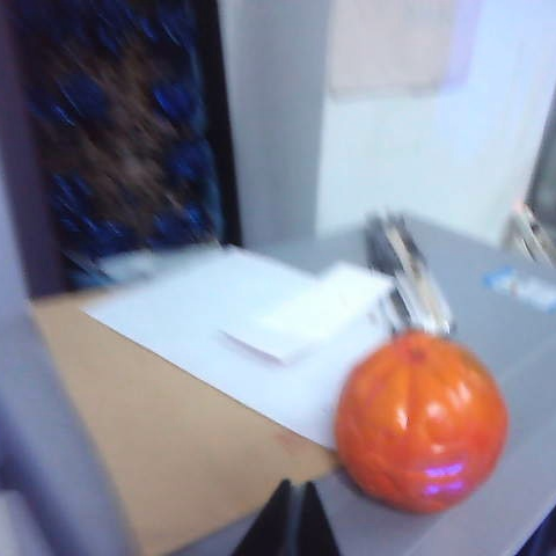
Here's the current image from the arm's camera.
Right now, the orange at (422, 421) is 11.7 cm from the gripper tips.
